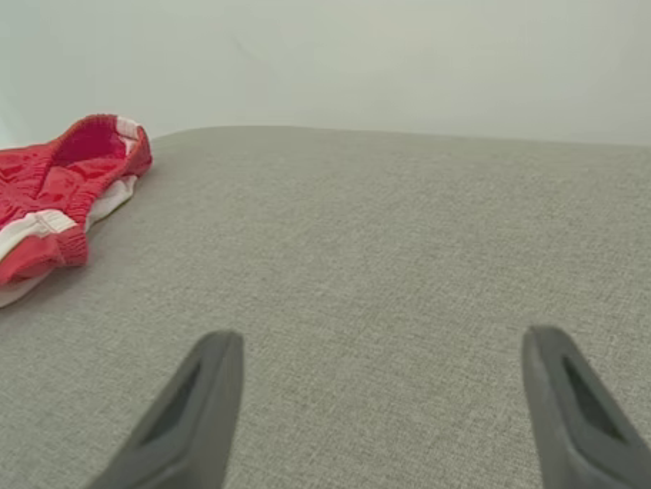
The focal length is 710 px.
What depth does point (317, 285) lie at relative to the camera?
326mm

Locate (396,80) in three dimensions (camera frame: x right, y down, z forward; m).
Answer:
(0.068, -0.152, 0.669)

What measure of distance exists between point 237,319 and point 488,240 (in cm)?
12.1

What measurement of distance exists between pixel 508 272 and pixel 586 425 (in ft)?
0.699

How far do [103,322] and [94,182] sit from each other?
0.519 ft

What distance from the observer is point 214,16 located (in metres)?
0.778

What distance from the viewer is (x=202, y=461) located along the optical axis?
0.084m

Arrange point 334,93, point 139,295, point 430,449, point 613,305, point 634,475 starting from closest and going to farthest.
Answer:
point 634,475
point 430,449
point 613,305
point 139,295
point 334,93

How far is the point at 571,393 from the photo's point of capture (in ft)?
0.296

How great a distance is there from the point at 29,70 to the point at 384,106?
601mm

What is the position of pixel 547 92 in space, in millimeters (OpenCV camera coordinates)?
(184, -127, 578)

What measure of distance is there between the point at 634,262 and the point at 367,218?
0.145 m

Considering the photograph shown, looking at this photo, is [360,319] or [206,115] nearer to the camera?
[360,319]

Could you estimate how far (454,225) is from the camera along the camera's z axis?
13.47 inches

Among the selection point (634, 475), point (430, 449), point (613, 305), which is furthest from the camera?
point (613, 305)

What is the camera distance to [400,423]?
23.6 centimetres

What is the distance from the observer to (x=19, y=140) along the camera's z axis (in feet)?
3.857

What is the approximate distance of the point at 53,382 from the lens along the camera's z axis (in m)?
0.327

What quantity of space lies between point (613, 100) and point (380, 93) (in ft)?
0.739

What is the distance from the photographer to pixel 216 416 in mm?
91

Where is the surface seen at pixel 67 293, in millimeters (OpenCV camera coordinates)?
(-139, 27, 396)

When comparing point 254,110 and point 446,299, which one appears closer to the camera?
point 446,299

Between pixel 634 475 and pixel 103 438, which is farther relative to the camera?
pixel 103 438
